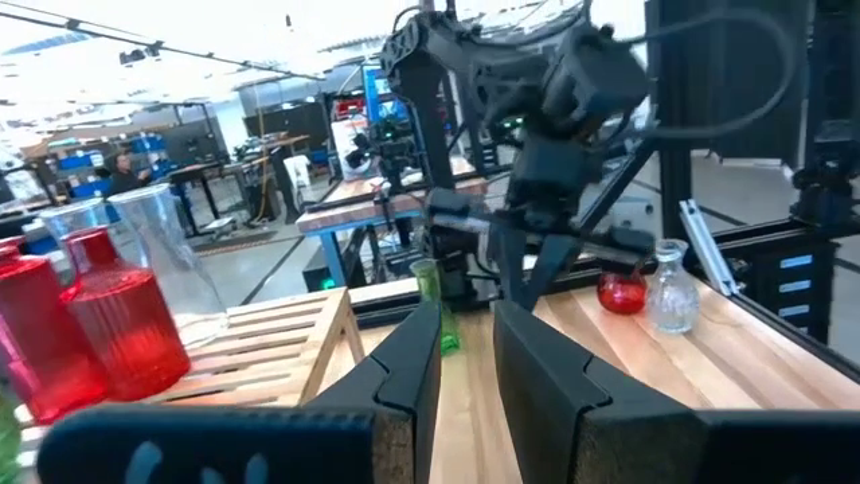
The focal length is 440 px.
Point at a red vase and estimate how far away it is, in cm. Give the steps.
Pixel: (117, 307)
Opposite edges: (86, 230), (154, 393)
Size in the image = sqrt((154 - 86)^2 + (393 - 230)^2) = 177 px
Real size: about 12.8 cm
Depth = focal length * real size / size in the image = 440 * 12.8 / 177 = 31.8 cm
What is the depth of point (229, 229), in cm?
547.7
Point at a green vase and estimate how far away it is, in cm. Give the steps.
Pixel: (422, 268)
Opposite edges: (420, 259), (454, 351)
Size in the image = sqrt((454 - 420)^2 + (351 - 259)^2) = 98 px
Real size: about 14.2 cm
Depth = focal length * real size / size in the image = 440 * 14.2 / 98 = 63.8 cm
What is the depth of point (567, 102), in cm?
33.4
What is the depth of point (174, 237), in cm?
38.1
